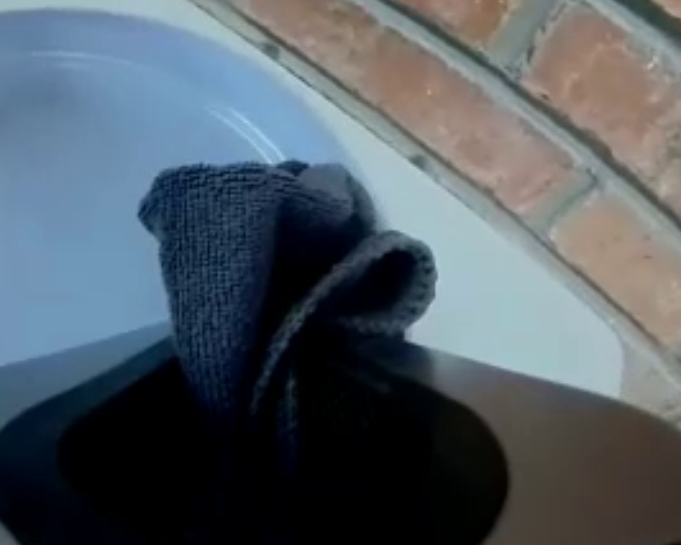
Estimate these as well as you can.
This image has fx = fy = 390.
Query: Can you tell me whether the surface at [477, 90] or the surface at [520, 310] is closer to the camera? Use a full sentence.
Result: Between the surface at [520, 310] and the surface at [477, 90], the nearer to the camera turns out to be the surface at [477, 90].
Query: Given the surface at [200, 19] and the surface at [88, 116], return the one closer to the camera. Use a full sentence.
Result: Of the two, the surface at [200, 19] and the surface at [88, 116], the one nearest the camera is the surface at [88, 116].
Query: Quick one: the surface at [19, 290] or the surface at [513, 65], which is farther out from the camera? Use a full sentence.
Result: Of the surface at [513, 65] and the surface at [19, 290], the camera is farther from the surface at [513, 65].
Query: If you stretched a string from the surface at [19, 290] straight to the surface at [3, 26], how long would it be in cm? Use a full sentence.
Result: The segment joining the surface at [19, 290] and the surface at [3, 26] has a length of 12.7 cm.
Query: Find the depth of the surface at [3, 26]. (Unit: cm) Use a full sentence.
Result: The depth of the surface at [3, 26] is 11.0 cm.
